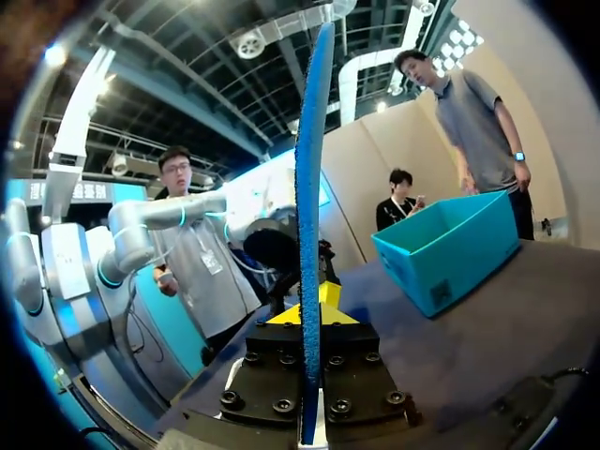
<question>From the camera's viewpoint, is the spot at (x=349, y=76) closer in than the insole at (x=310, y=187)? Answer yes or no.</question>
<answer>no</answer>
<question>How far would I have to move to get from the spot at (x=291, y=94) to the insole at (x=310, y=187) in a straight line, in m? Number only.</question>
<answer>5.80</answer>
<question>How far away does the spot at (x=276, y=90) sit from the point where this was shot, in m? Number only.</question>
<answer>4.16</answer>
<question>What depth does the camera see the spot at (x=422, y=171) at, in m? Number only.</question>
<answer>1.79</answer>
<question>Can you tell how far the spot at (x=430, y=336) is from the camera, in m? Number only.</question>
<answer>0.26</answer>
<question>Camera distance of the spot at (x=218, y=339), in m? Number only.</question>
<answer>0.78</answer>
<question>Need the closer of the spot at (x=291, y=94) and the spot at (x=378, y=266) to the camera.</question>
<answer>spot at (x=378, y=266)</answer>
